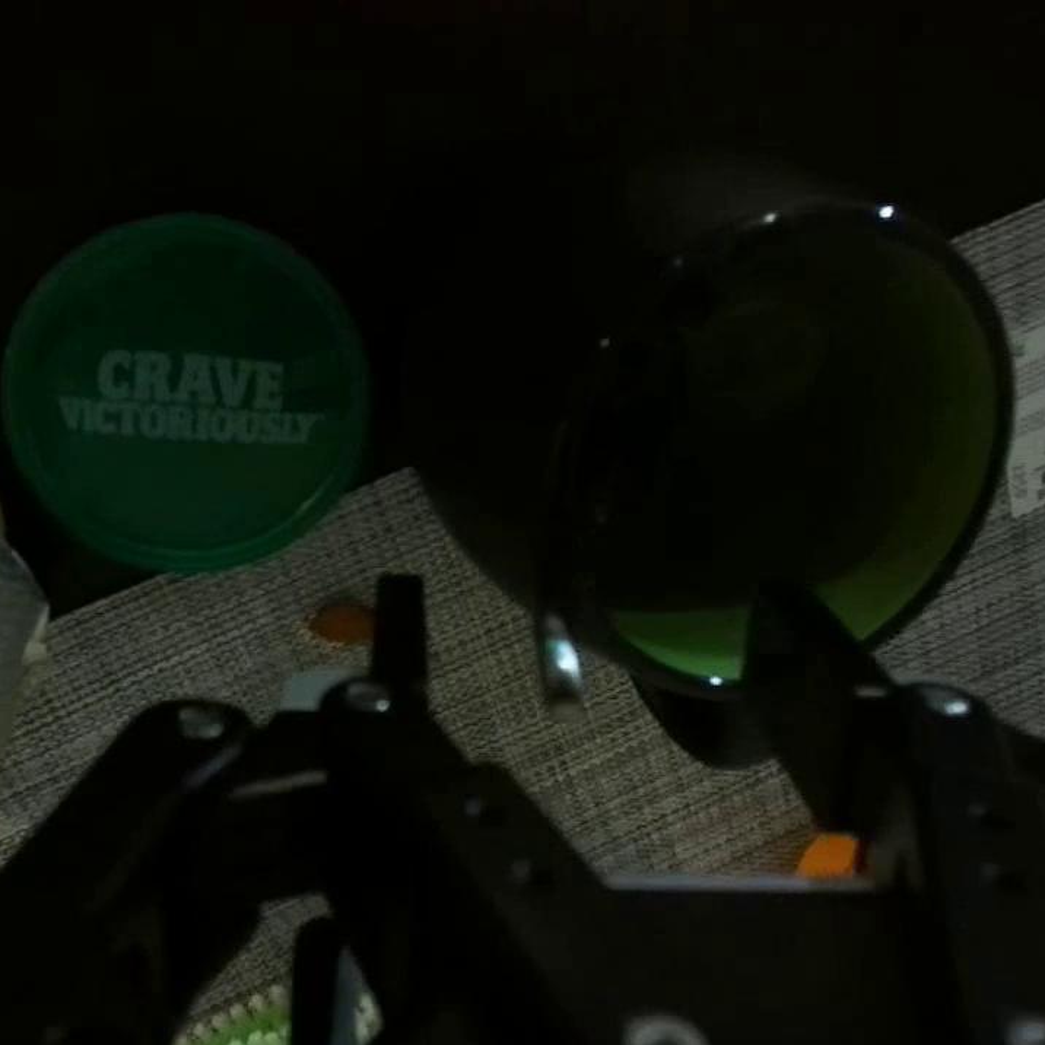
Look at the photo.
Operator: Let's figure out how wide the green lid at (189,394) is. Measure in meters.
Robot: 0.085 m.
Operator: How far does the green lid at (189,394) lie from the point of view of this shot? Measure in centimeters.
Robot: 25.4 cm.
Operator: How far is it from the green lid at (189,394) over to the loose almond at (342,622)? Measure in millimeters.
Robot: 74 mm.
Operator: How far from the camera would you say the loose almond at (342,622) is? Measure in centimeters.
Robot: 28.6 cm.
